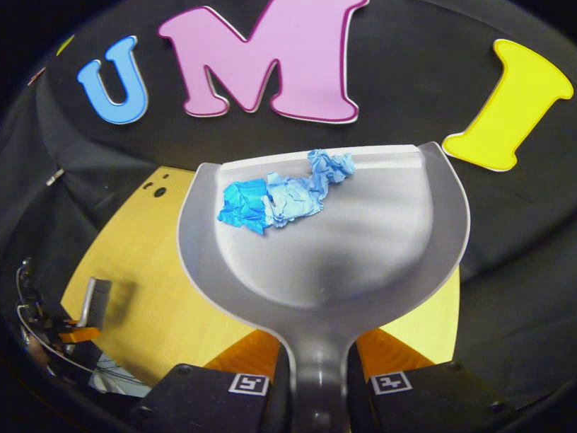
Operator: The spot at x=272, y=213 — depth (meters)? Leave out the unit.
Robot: 0.184
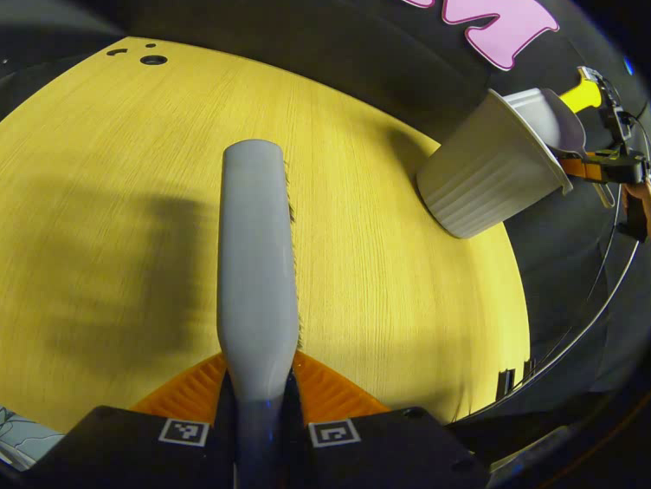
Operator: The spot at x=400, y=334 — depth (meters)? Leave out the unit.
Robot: 0.315
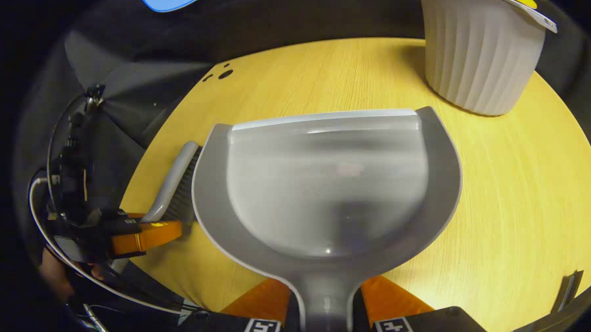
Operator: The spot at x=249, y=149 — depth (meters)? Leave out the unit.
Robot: 0.206
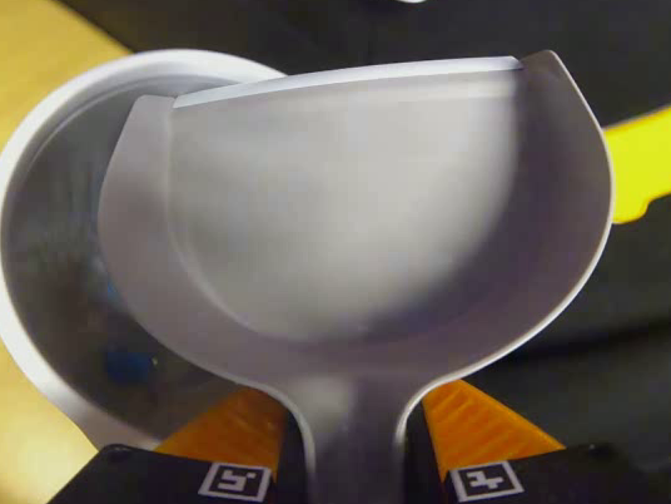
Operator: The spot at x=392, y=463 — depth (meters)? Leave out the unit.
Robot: 0.096
